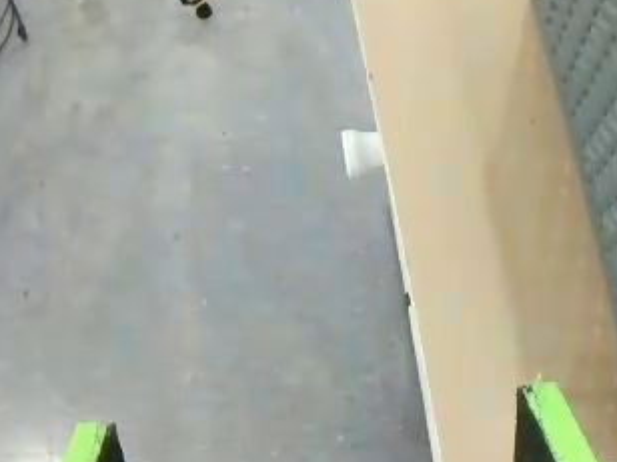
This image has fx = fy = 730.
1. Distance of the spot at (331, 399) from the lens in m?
1.17 meters
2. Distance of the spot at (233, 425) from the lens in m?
1.18 meters
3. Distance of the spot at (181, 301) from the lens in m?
1.24 meters
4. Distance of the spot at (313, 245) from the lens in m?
1.24 meters
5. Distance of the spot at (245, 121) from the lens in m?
1.31 meters
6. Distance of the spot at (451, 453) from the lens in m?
0.31 meters
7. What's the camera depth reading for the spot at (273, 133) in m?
1.30 meters
